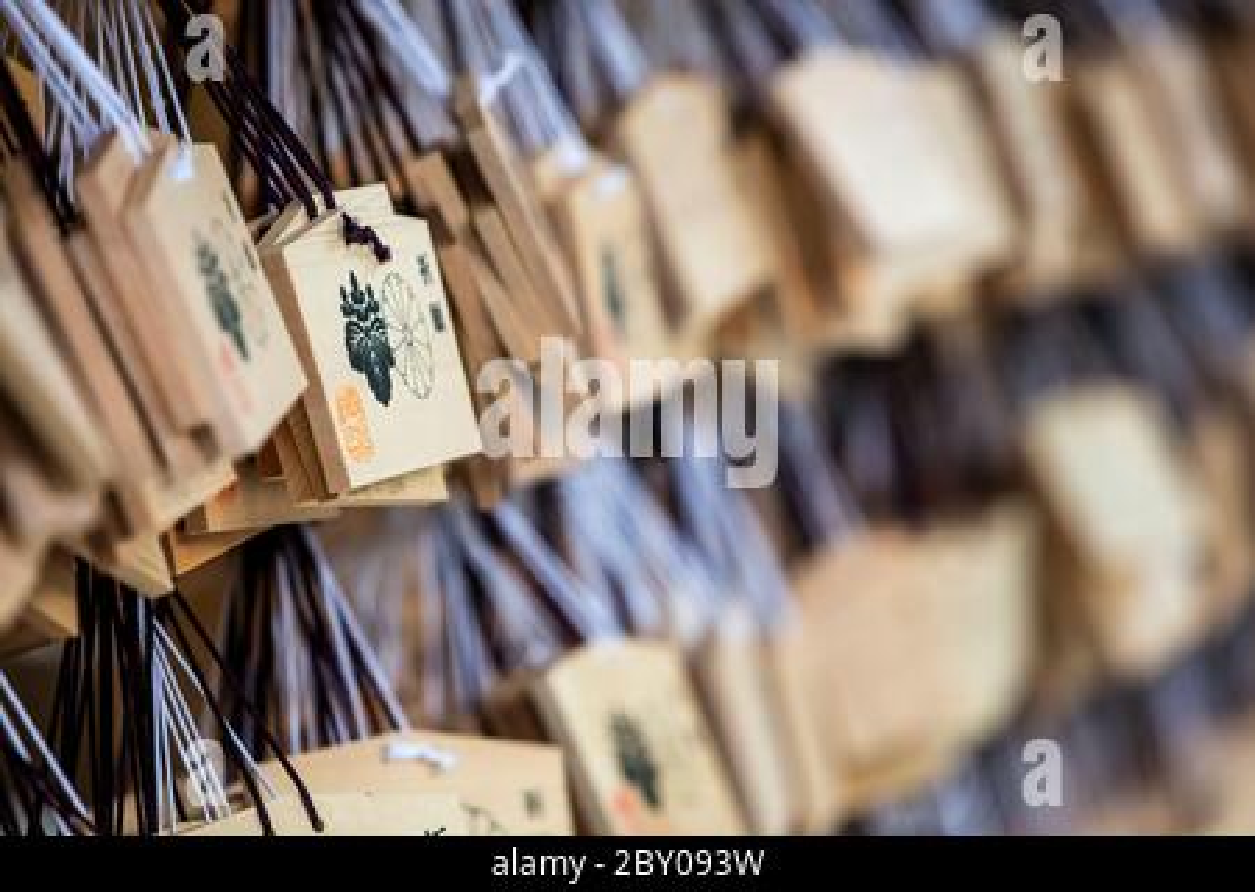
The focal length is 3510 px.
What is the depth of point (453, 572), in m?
1.375
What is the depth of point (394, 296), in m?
1.101
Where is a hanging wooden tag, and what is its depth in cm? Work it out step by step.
Pixel: (218, 294)
Endpoints: (168, 149), (269, 433)
Apparent size = √((269 − 168)² + (433 − 149)²) = 301 px
Real size ≈ 8.3 cm
Depth = focal length × real size / apparent size = 3510 × 8.3 / 301 = 96.8 cm
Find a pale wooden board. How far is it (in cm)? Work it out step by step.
Pixel: (645, 728)
Endpoints: (573, 656), (706, 834)
Apparent size = √((706 − 573)² + (834 − 656)²) = 222 px
Real size ≈ 8.5 cm
Depth = focal length × real size / apparent size = 3510 × 8.5 / 222 = 134.4 cm
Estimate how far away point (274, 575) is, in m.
1.220
